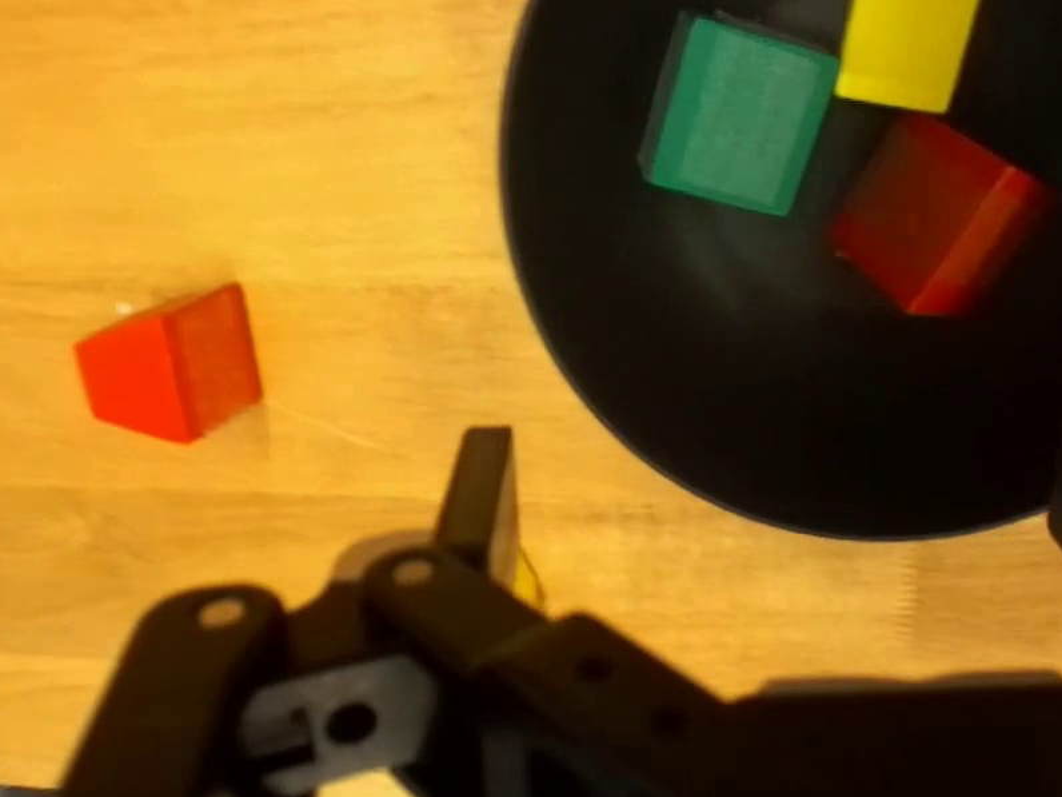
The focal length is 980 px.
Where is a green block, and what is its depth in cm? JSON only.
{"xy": [742, 124], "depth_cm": 24.1}
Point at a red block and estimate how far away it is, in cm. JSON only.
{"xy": [930, 218], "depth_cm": 24.7}
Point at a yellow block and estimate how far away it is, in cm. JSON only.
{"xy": [911, 31], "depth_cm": 22.9}
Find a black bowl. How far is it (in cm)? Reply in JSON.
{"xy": [865, 450], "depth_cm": 25.3}
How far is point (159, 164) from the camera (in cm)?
30.8
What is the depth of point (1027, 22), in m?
0.24
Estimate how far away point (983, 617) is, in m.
0.30
